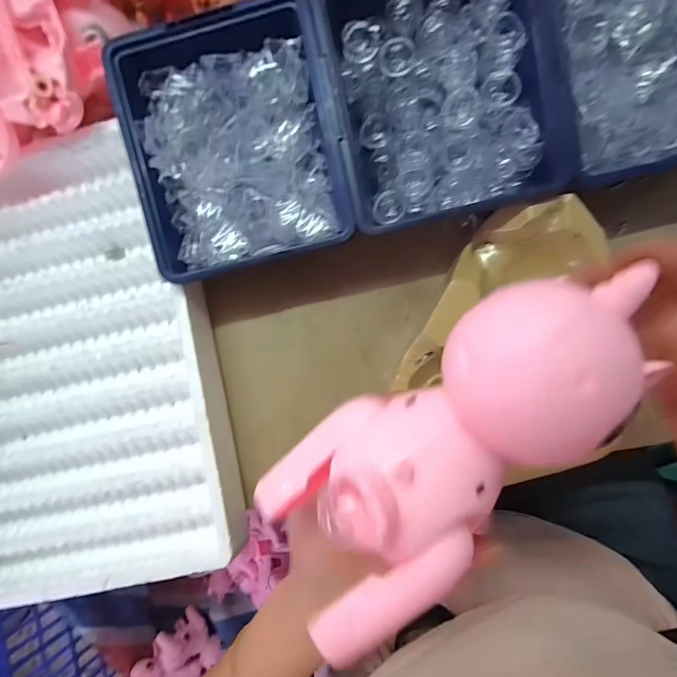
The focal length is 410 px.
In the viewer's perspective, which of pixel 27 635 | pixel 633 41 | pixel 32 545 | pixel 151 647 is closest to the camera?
pixel 633 41

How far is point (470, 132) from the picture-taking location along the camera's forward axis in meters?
0.30

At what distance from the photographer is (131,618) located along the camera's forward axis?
94.9cm

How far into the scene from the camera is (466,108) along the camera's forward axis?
29.6cm

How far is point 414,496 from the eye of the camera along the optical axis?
5.13 inches

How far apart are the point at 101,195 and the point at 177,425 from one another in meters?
0.20

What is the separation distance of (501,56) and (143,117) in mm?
248

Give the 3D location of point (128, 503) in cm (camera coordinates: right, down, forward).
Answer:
(-17.1, 13.6, 33.6)

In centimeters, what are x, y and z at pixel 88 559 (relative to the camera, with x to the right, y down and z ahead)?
(-19.9, 17.7, 32.5)

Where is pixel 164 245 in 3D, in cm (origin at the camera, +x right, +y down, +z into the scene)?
(-12.3, -6.5, 30.6)

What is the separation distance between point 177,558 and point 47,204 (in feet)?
0.98

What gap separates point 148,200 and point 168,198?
15 mm

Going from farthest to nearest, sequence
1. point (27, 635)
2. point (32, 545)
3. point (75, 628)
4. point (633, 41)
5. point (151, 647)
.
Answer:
point (151, 647)
point (75, 628)
point (27, 635)
point (32, 545)
point (633, 41)

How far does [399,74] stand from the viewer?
0.983 feet

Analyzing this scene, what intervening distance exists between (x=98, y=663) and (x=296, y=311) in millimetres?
1030

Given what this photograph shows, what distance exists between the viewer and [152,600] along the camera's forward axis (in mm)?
993

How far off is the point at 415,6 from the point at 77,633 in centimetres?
117.9

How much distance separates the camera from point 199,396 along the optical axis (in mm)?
303

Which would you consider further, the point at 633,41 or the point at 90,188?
the point at 90,188

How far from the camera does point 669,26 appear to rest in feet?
0.90

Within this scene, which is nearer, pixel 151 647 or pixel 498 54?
pixel 498 54

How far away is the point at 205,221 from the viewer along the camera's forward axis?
30.4cm

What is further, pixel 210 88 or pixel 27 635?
pixel 27 635
